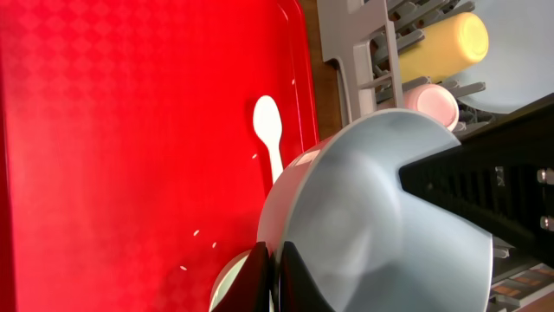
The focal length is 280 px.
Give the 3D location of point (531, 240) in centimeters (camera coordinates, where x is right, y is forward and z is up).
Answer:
(10.4, 11.4, -3.4)

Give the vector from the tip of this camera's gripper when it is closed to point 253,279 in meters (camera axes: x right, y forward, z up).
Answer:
(-0.005, -0.028, 0.004)

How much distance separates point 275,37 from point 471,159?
26.7cm

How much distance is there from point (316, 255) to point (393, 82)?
0.641ft

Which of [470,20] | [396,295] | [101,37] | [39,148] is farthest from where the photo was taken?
[470,20]

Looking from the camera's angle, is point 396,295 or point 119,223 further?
point 119,223

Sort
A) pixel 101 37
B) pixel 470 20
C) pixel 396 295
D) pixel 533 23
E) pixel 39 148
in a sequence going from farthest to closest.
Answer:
1. pixel 533 23
2. pixel 470 20
3. pixel 101 37
4. pixel 39 148
5. pixel 396 295

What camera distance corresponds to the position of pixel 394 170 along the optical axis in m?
0.154

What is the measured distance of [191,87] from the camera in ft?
0.938

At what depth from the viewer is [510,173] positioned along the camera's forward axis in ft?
0.375

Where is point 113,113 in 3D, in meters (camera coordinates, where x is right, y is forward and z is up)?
(-0.149, 0.255, 0.040)

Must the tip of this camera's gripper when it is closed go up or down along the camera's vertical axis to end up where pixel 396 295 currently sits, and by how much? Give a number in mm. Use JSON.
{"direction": "down", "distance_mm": 39}

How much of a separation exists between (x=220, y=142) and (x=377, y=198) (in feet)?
0.596

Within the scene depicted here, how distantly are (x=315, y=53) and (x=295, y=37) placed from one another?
3.5 centimetres

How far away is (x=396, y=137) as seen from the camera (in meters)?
0.138

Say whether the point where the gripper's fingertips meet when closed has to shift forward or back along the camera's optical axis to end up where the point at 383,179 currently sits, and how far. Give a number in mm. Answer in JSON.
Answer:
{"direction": "forward", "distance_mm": 62}

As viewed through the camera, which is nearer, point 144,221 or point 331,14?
point 144,221

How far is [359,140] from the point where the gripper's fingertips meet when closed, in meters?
0.075

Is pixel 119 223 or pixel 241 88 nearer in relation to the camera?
pixel 119 223

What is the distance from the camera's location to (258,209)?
0.304 m

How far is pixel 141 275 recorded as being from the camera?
0.253 m

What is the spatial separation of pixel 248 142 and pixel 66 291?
20.6 cm

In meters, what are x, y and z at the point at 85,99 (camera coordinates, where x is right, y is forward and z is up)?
(-0.171, 0.247, 0.051)

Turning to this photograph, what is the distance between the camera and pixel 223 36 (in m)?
0.305

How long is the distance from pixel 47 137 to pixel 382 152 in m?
0.263

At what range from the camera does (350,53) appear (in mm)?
317

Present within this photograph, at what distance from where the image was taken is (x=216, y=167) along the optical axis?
0.948 ft
